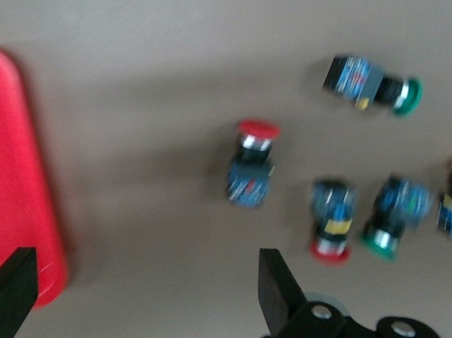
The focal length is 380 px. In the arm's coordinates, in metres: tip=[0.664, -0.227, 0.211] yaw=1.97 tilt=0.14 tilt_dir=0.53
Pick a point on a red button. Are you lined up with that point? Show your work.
Red button: pixel (251, 160)
Where the gripper would land: (158, 129)
Offset right in the picture ≈ 0.090 m
Offset up in the picture ≈ -0.027 m
Picture right, in the arm's axes = (cos(yaw), sin(yaw)) = (cos(1.97), sin(1.97)) = (-0.389, 0.921)
Picture up, in the arm's axes = (-sin(yaw), cos(yaw)) = (-0.921, -0.389)
Move = offset right × picture right + offset up × picture up = 0.090 × (-0.389, 0.921) + (-0.027) × (-0.921, -0.389) = (-0.010, 0.093) m
New position = tip + move = (0.664, -0.227) + (-0.010, 0.093) = (0.654, -0.134) m
Distance to move = √((-0.010)² + 0.093²) = 0.094 m
Lined up (within 0.02 m)? 0.094 ≥ 0.02, so no
